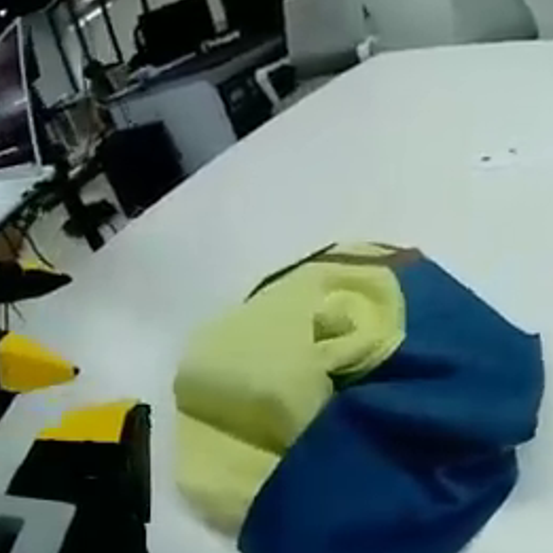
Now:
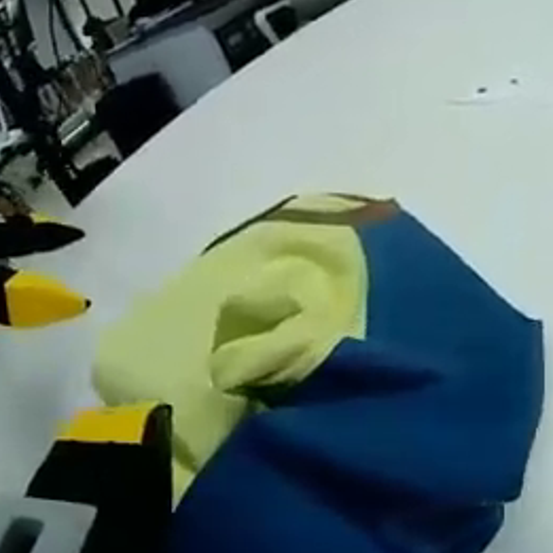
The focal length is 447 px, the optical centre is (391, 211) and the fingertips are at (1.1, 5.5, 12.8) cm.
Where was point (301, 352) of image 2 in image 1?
[373, 349]
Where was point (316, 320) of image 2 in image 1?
[371, 334]
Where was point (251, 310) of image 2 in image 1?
[327, 323]
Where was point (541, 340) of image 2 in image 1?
[539, 347]
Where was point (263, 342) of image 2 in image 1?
[345, 342]
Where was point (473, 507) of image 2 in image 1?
[498, 455]
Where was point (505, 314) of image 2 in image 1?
[509, 331]
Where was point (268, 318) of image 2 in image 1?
[336, 331]
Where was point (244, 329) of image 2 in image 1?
[327, 334]
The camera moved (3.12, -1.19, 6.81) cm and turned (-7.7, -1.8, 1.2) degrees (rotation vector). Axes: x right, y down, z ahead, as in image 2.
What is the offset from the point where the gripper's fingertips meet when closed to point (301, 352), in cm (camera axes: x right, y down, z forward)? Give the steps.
Match in image 1: (373, 349)
Lens distortion: small
Corrected for the turn = (373, 349) rotated by (7.7, 1.8, -1.2) degrees = (390, 286)
Disparity in x = 390 - 301 = 89 px
Pixels from centre = 390 - 391 = -1 px
Depth = (focal length × move right - pixels from centre × move ahead) / disparity = (447 × 3.12 - (-1) × 6.81) / 89 = (1394.64 - (-6.81)) / 89 = 1401.45 / 89 = 15.7 cm
Right of the camera ≈ -3.3 cm
Down from the camera ≈ 5.2 cm
From the fingertips = (right, down, depth) - fingertips = (-3.3, 5.2, 15.7) - (1.1, 5.5, 12.8) = (-4.4, -0.3, 2.9) cm
Would closing now pinch that exact spot? no
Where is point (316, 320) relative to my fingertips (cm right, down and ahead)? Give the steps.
Match in image 1: (371, 334)
Lens distortion: small
Corrected for the turn = (371, 334) rotated by (7.7, 1.8, -1.2) degrees = (387, 271)
Disparity in x = 387 - 316 = 71 px
Pixels from centre = 387 - 391 = -4 px
Depth = (focal length × move right - pixels from centre × move ahead) / disparity = (447 × 3.12 - (-4) × 6.81) / 71 = (1394.64 - (-27.24)) / 71 = 1421.88 / 71 = 20.0 cm
Right of the camera ≈ -3.5 cm
Down from the camera ≈ 5.0 cm
From the fingertips = (right, down, depth) - fingertips = (-3.5, 5.0, 20.0) - (1.1, 5.5, 12.8) = (-4.6, -0.5, 7.2) cm
Would closing now pinch that exact spot? no
